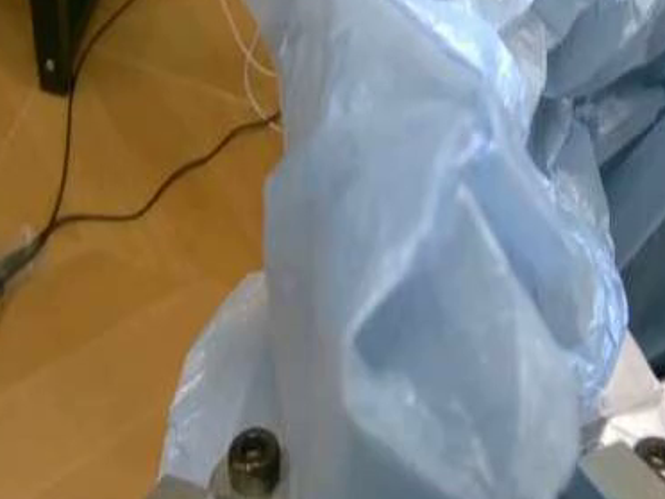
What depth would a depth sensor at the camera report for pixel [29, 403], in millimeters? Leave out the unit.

925

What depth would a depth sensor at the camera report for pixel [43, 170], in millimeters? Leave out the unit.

1128

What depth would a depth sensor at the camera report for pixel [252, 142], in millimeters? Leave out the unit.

1306

